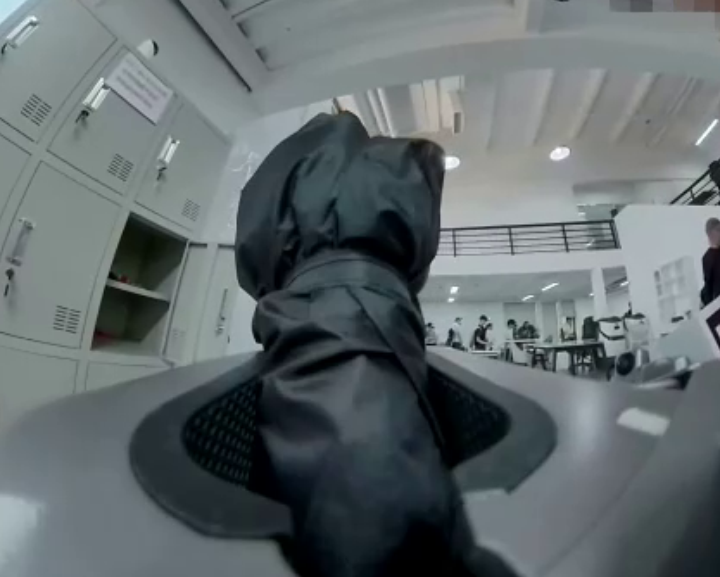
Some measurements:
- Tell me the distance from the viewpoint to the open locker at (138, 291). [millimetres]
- 706 mm.
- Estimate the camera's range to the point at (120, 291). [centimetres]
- 88.1 cm.
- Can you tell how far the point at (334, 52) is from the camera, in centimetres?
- 129.8 cm.
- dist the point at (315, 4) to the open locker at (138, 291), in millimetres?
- 1816 mm.
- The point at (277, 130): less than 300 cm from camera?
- Yes.
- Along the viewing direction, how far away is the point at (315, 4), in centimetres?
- 97.6 cm.
